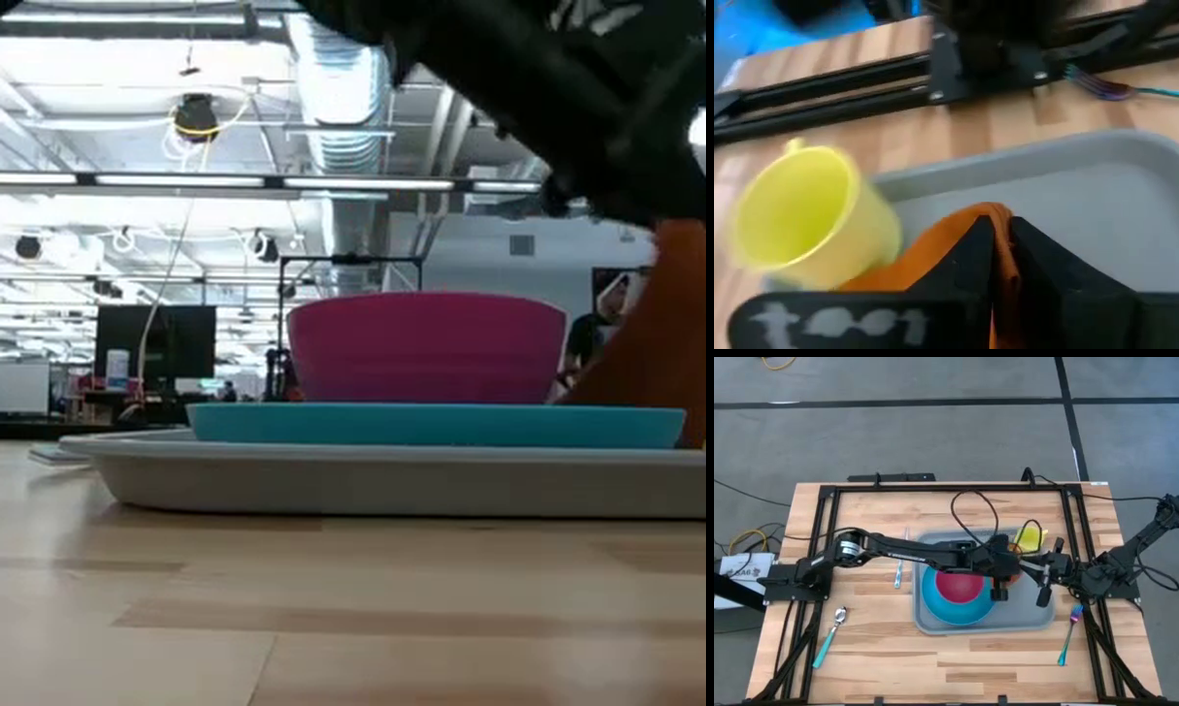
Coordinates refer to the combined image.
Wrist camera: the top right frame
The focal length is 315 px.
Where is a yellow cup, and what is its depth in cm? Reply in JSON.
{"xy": [809, 218], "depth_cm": 24.7}
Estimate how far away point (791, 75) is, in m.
0.449
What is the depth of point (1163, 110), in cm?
29.1
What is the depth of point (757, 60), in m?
0.503
